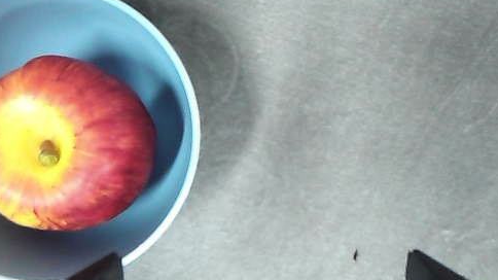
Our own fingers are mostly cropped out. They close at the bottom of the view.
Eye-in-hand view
am i left of the bowl at pixel [52, 12]
Answer yes or no.
no
How much does the wrist need to advance for the fingertips to be even with the bowl at pixel [52, 12]?
About 11.2 cm along the axis.
